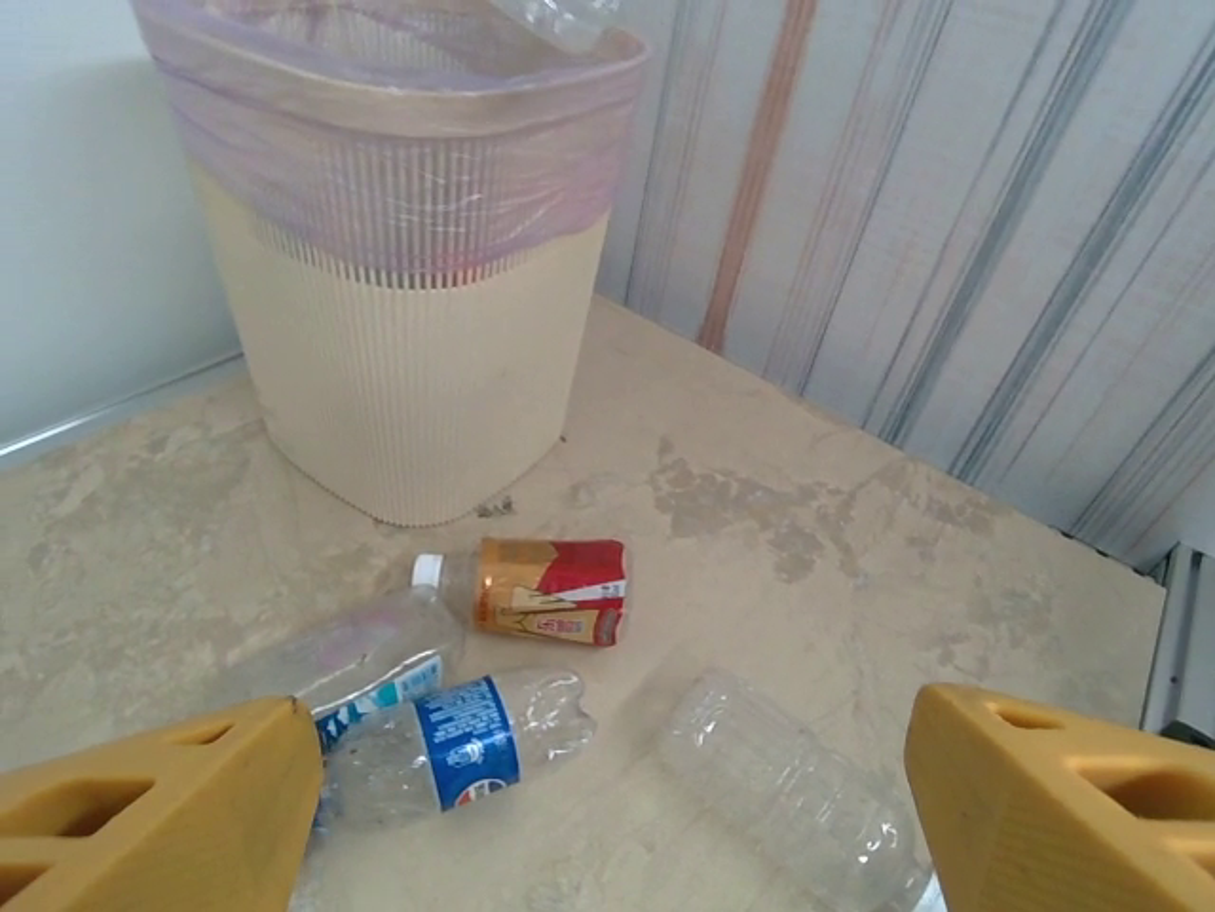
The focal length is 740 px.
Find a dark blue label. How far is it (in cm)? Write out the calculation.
Location: (466, 722)
Edge pixels: (456, 689), (483, 795)
Size in the image = √((483 − 456)² + (795 − 689)²) = 109 px
True size ≈ 5.3 cm
Depth = focal length × true size ÷ size in the image = 740 × 5.3 ÷ 109 = 36.0 cm
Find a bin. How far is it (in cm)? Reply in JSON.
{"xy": [407, 162], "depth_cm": 33.3}
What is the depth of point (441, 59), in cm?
54.5
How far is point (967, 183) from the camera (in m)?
0.61
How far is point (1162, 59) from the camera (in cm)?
50.5
